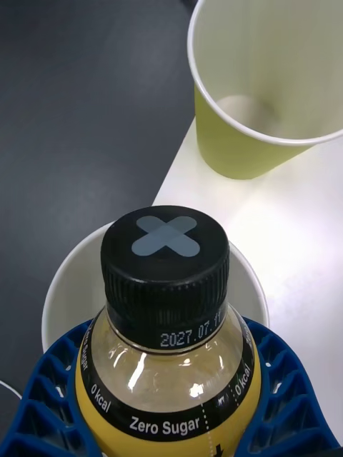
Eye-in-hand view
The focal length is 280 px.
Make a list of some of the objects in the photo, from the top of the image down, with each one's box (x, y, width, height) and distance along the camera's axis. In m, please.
1. white paper cup: [188, 0, 155, 179], 0.438 m
2. white paper cup: [41, 224, 228, 128], 0.299 m

